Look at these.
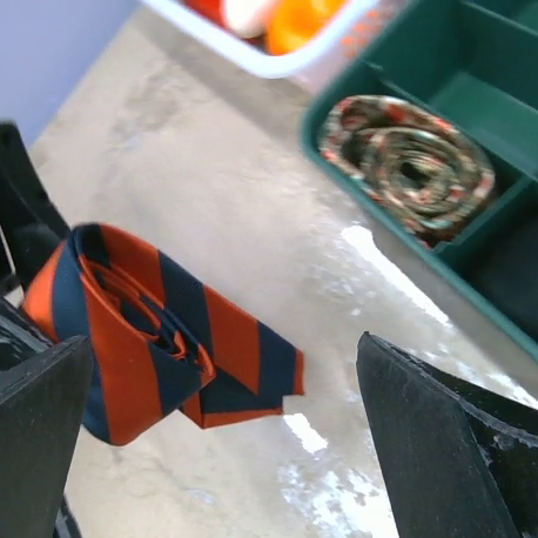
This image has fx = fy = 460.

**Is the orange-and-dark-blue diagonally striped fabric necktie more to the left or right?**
left

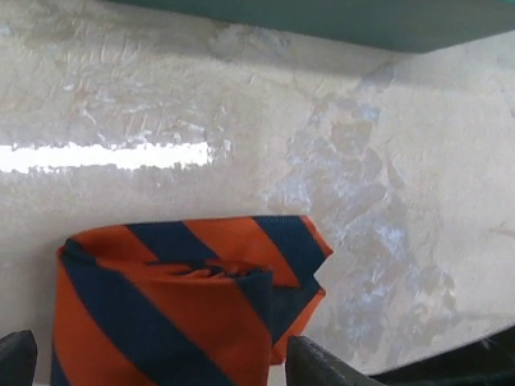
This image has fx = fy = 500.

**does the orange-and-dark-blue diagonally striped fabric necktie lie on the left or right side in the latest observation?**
left

